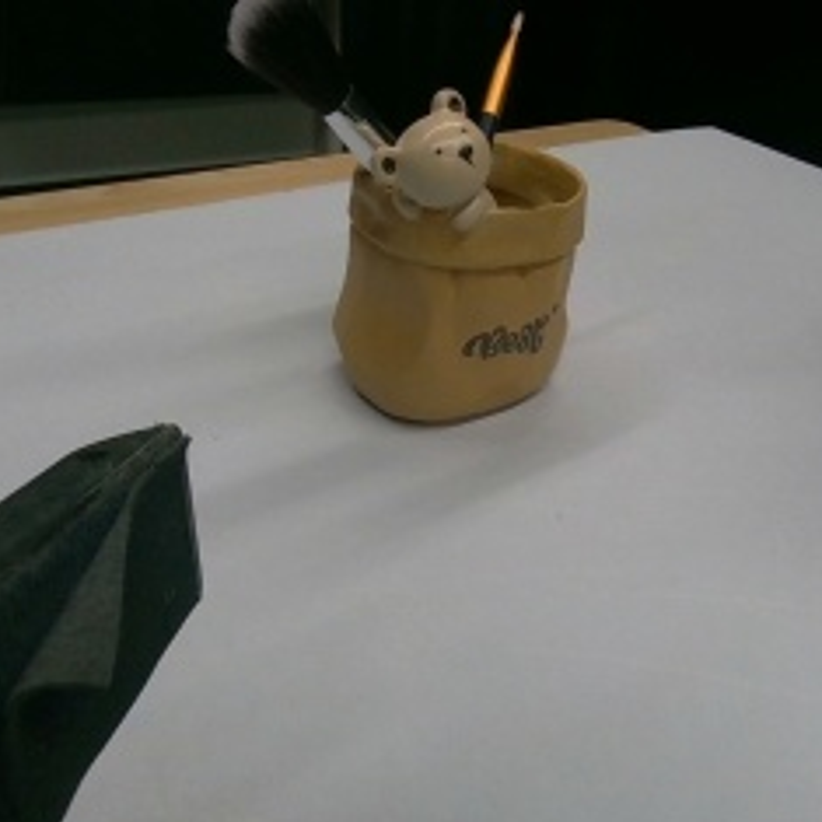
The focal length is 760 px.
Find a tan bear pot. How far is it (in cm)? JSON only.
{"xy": [449, 316], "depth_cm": 23.9}
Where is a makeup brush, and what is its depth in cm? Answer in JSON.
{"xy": [278, 36], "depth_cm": 20.2}
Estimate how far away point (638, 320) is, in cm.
34.9
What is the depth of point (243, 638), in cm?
18.7
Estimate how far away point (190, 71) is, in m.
1.532
